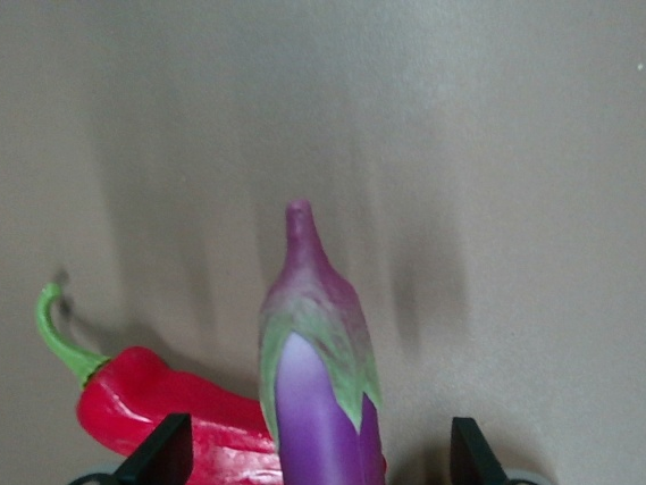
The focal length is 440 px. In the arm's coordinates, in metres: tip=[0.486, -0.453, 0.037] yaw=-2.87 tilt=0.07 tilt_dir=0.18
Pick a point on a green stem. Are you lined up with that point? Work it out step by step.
Green stem: at (80, 360)
Spot straight below the gripper: (322, 443)
Offset right in the picture: about -0.110 m
Offset up in the picture: about 0.025 m
Picture right, in the arm's axes = (cos(yaw), sin(yaw)) = (cos(-2.87), sin(-2.87)) = (-0.963, -0.268)
Picture up, in the arm's axes = (-sin(yaw), cos(yaw)) = (0.268, -0.963)
Move = offset right * picture right + offset up * picture up = -0.110 * (-0.963, -0.268) + 0.025 * (0.268, -0.963) = (0.113, 0.005) m
Goal = tip + move = (0.486, -0.453) + (0.113, 0.005) = (0.599, -0.448) m
Length of the move = sqrt(0.113^2 + 0.005^2) = 0.113 m
Lined up (within 0.02 m)? 0.113 >= 0.02, so no
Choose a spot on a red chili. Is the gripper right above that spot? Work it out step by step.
Red chili: at (133, 391)
Spot straight below the gripper: (322, 443)
Offset right in the picture: about -0.078 m
Offset up in the picture: about 0.017 m
Picture right, in the arm's axes = (cos(yaw), sin(yaw)) = (cos(-2.87), sin(-2.87)) = (-0.963, -0.268)
Picture up, in the arm's axes = (-sin(yaw), cos(yaw)) = (0.268, -0.963)
Move = offset right * picture right + offset up * picture up = -0.078 * (-0.963, -0.268) + 0.017 * (0.268, -0.963) = (0.080, 0.005) m
Goal = tip + move = (0.486, -0.453) + (0.080, 0.005) = (0.566, -0.448) m
Length of the move = sqrt(0.080^2 + 0.005^2) = 0.080 m
Lined up (within 0.02 m)? 0.080 >= 0.02, so no
